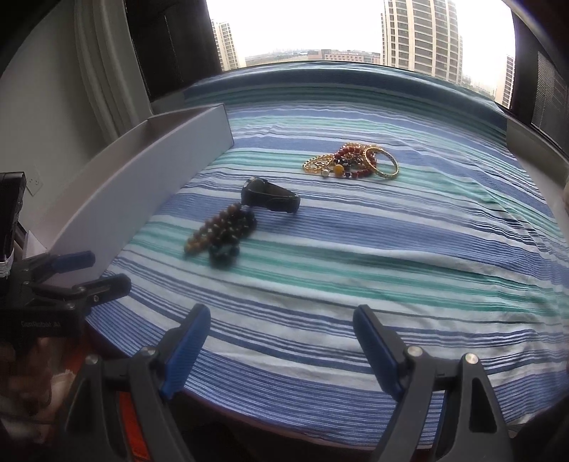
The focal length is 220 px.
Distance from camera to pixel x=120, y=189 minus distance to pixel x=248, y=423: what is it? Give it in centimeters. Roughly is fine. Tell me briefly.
About 11 cm further away.

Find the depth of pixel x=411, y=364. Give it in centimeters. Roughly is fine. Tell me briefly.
6 cm or so.

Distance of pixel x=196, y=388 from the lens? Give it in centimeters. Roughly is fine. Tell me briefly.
Looks like 15 cm.

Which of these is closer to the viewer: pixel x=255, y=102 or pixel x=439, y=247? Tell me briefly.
Pixel x=439, y=247, by the look of it.

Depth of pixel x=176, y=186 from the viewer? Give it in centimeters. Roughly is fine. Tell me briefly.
Pixel x=176, y=186 sits about 34 cm away.

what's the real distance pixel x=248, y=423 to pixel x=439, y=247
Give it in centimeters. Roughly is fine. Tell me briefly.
Straight line: 27 cm.

